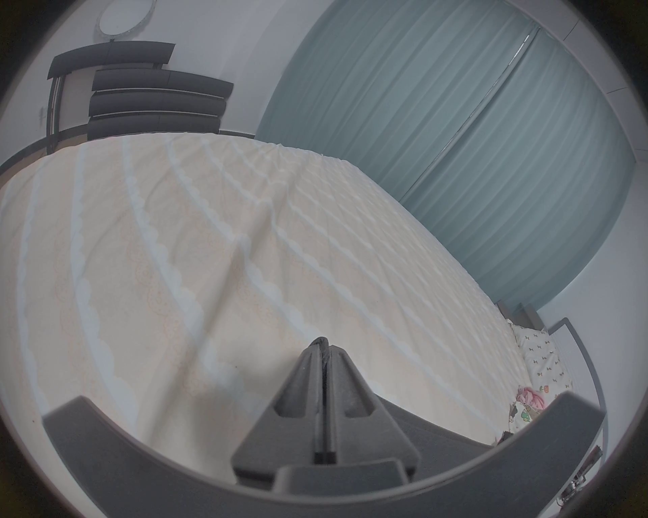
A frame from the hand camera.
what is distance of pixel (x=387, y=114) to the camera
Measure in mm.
1131 millimetres.
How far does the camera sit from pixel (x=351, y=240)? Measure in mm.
315 millimetres.
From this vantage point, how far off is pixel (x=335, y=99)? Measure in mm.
1250 millimetres.
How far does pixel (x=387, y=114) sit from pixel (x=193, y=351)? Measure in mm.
1738 millimetres.
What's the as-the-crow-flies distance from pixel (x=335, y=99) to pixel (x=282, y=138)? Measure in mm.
688 millimetres.
